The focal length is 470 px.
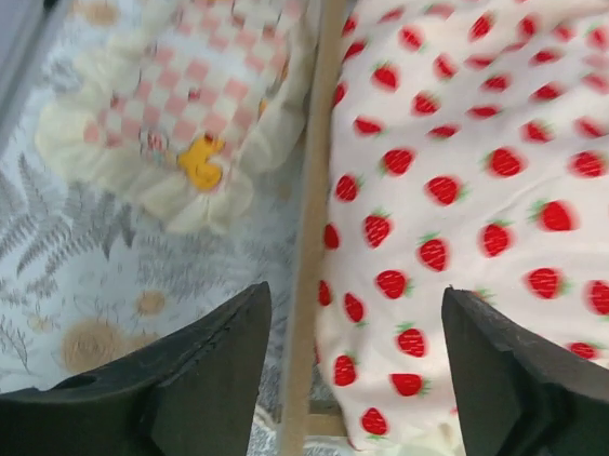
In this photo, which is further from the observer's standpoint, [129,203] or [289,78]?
[129,203]

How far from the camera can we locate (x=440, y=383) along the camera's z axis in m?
0.24

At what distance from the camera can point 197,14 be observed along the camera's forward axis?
1.301 ft

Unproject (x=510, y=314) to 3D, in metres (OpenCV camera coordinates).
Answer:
(0.103, 0.044, 0.220)

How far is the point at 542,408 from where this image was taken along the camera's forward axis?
0.06 metres

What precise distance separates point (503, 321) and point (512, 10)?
275 mm

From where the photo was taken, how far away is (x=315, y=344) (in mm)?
267

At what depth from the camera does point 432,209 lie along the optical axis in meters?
0.24

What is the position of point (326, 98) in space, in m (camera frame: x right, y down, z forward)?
(0.014, -0.081, 0.294)

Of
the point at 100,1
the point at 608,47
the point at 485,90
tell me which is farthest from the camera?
the point at 100,1

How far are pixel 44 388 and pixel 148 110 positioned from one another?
23.0 centimetres

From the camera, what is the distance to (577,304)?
0.21 m

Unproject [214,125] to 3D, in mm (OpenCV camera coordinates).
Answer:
(-68, -79, 373)

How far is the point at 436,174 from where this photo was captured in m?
0.24

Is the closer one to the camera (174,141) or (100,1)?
(174,141)

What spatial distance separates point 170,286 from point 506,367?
359 millimetres

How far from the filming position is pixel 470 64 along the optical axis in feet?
0.96

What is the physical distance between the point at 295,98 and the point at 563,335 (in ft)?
0.89

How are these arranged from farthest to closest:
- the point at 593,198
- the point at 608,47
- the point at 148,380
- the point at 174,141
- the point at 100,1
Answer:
the point at 100,1 > the point at 174,141 > the point at 608,47 > the point at 593,198 > the point at 148,380

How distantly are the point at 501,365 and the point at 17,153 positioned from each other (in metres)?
0.45

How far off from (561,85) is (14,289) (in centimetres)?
42.6

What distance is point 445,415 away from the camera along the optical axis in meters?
0.24
